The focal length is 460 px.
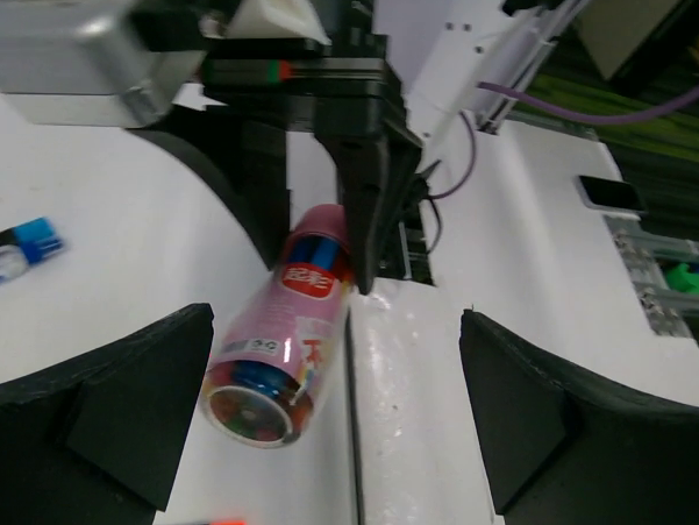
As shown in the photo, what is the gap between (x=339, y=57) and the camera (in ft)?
0.463

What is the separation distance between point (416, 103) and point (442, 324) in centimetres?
28.3

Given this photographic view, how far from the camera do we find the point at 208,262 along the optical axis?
549 millimetres

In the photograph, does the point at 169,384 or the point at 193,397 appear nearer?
the point at 169,384

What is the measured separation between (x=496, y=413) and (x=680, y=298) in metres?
0.843

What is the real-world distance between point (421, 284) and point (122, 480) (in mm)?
555

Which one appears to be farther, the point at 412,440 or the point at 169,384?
the point at 412,440

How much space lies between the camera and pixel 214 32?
0.339 feet

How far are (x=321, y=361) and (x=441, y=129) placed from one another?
0.373m

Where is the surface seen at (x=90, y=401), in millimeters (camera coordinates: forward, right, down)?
(82, -47, 25)

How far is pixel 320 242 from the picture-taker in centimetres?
22.1

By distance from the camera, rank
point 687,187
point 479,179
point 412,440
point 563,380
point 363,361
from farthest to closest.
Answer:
point 687,187
point 479,179
point 363,361
point 412,440
point 563,380

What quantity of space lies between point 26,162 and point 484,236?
63.2 centimetres

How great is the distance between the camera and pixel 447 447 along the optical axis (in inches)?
20.11

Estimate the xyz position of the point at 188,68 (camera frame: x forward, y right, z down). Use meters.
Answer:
(0.102, -0.036, -0.043)

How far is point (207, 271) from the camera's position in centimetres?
54.2

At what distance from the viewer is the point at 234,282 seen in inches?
21.44

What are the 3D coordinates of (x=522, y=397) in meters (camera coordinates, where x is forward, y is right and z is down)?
(0.094, 0.036, 0.028)

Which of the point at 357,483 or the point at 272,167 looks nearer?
the point at 272,167

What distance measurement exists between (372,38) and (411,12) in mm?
650

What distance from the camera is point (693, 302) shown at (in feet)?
2.529

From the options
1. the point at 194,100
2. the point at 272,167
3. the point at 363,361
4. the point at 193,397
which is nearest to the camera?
the point at 193,397

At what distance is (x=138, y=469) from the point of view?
0.101 meters
